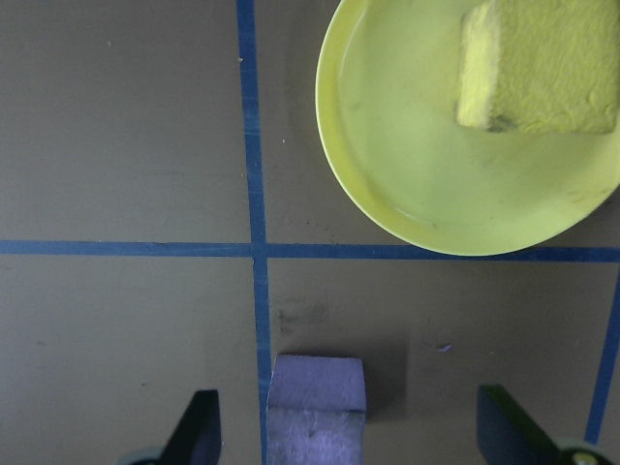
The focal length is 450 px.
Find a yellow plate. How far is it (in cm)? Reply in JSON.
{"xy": [455, 189], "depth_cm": 27.3}
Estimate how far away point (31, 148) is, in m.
0.287
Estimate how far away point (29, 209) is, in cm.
30.0
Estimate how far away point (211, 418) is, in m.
0.135
